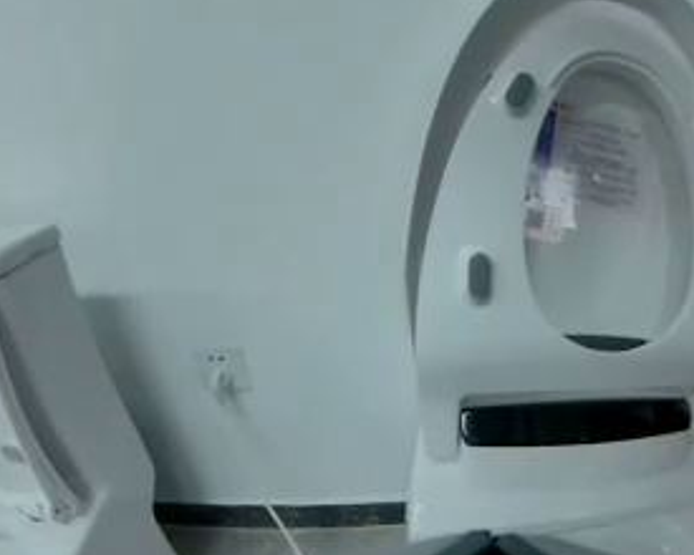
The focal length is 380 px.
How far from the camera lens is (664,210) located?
33.7 cm

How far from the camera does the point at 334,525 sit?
75.2 cm

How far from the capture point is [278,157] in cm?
49.7

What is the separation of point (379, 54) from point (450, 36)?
83mm

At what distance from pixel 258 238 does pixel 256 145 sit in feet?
0.388

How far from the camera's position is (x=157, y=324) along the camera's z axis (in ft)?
2.010

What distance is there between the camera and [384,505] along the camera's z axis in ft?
2.334

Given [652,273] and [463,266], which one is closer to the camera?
[463,266]

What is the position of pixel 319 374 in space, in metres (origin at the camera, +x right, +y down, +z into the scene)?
(-0.048, 0.150, 0.609)

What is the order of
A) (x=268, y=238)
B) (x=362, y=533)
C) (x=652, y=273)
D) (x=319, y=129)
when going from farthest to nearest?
(x=362, y=533), (x=268, y=238), (x=319, y=129), (x=652, y=273)

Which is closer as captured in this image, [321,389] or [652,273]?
[652,273]

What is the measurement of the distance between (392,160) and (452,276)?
217 mm

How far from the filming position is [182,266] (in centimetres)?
57.0

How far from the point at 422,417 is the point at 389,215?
26.4cm

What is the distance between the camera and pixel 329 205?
510mm

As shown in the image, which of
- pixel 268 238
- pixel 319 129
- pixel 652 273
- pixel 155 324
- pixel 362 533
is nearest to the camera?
pixel 652 273

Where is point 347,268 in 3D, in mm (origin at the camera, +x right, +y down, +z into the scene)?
(0, -12, 538)

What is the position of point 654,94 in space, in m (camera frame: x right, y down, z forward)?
(0.299, -0.214, 0.302)

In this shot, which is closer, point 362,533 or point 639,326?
point 639,326

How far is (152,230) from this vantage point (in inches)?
21.93

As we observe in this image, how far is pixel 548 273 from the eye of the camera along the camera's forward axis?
37.8 cm

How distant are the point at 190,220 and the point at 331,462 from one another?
0.471m

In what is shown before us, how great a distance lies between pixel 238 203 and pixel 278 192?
0.056 m
